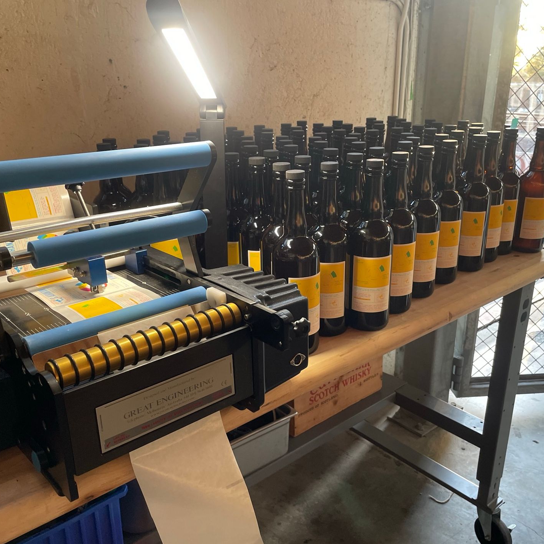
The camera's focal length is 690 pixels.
farther from camera (the glass bottle at pixel (299, 253) vs the amber glass bottle at pixel (534, 199))	The amber glass bottle
width across the glass bottle at pixel (299, 253)	6.7 cm
the glass bottle at pixel (299, 253) length estimate	27.5 cm
